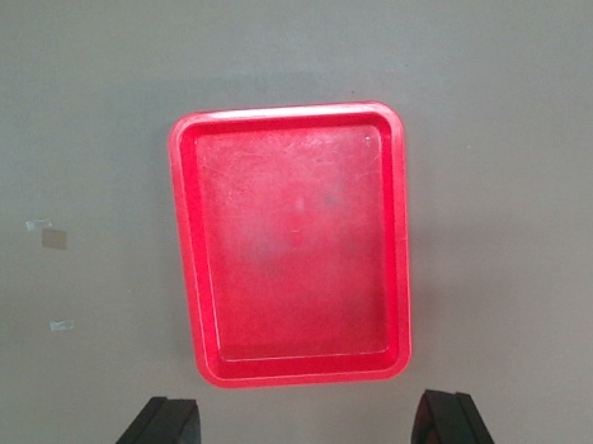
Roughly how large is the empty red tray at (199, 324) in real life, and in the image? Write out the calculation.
Physical size ≈ 32.8 cm
Opposite edges: (284, 108), (301, 383)
Size in pixels = √((301 − 284)² + (383 − 108)²) = 276 px
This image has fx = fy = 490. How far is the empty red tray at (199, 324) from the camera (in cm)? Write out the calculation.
Depth = focal length × physical size / size in pixels = 490 × 32.8 / 276 = 58.2 cm
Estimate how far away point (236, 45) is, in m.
0.553
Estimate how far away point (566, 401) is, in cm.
64.8
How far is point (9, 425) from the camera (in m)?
0.650
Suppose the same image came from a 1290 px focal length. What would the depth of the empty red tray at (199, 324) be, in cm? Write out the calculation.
Depth = focal length × physical size / size in pixels = 1290 × 32.8 / 276 = 153.3 cm
